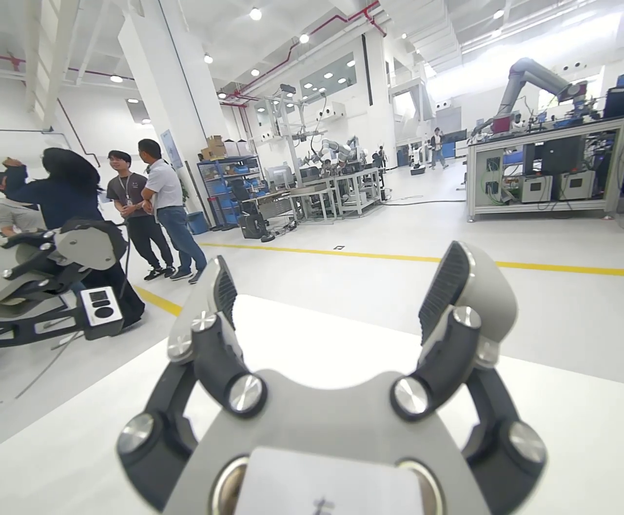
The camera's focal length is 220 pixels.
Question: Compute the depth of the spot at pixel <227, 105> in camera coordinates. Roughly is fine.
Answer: 7.2 m

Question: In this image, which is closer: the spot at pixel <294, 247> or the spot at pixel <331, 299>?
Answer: the spot at pixel <331, 299>

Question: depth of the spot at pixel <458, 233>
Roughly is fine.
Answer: 2.6 m

